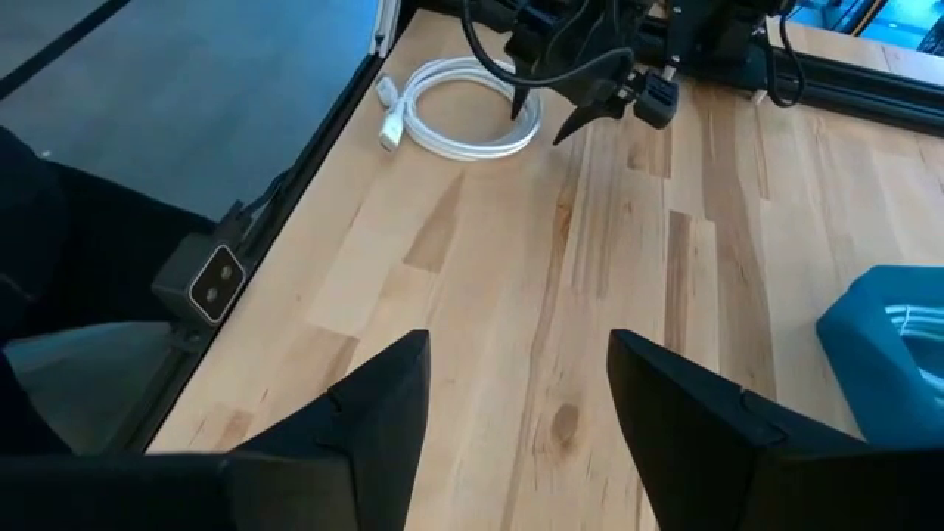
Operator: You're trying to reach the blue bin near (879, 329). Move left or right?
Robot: right
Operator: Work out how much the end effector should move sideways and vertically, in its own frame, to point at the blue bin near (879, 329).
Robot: right: 0.260 m, then down: 0.098 m
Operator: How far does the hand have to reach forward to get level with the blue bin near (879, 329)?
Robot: roughly 0.193 m
